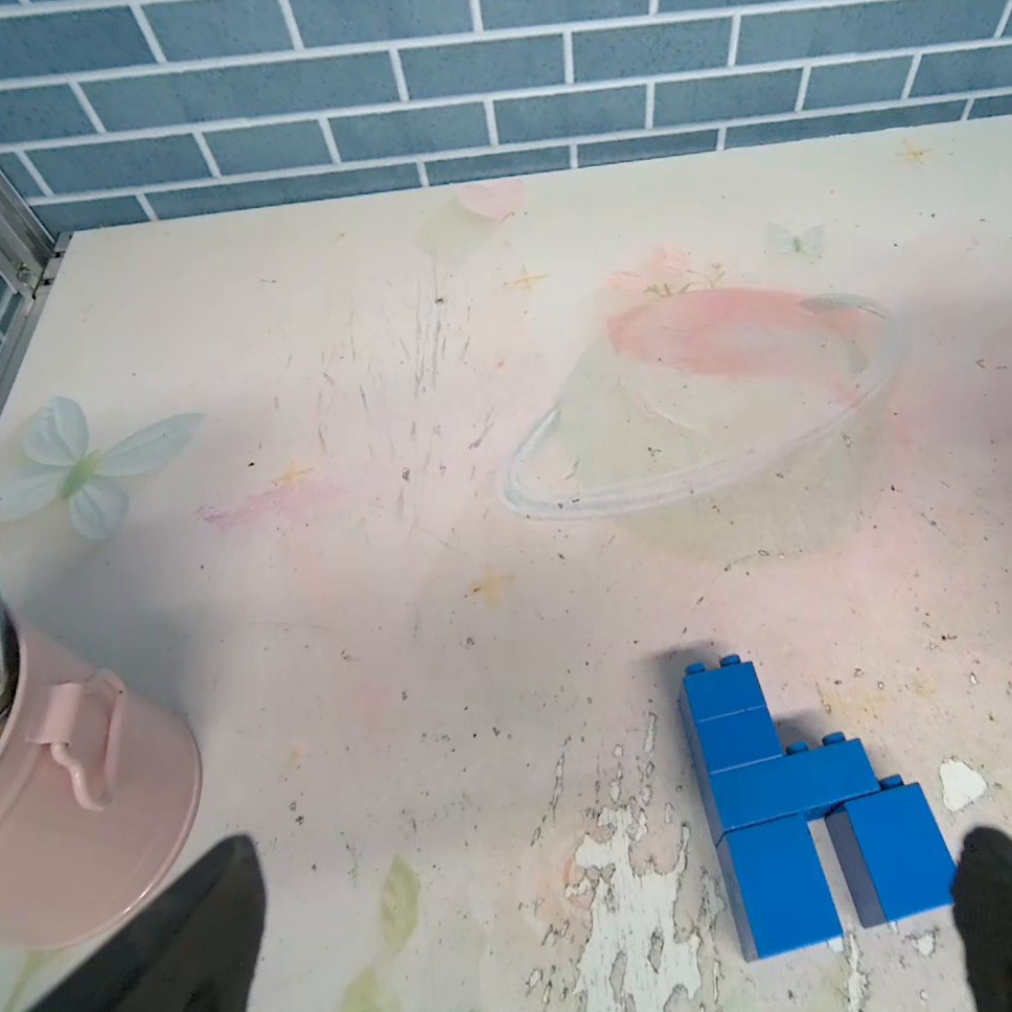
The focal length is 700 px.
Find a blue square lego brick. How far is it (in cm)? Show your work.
Pixel: (780, 896)
Opposite edges: (730, 900), (824, 875)
Apparent size = sqrt((824 - 730)**2 + (900 - 875)**2) = 97 px
Physical size ~ 3.6 cm
Depth = focal length * physical size / apparent size = 700 * 3.6 / 97 = 26.0 cm
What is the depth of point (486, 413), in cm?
41.8
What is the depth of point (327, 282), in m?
0.485
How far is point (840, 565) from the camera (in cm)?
35.8
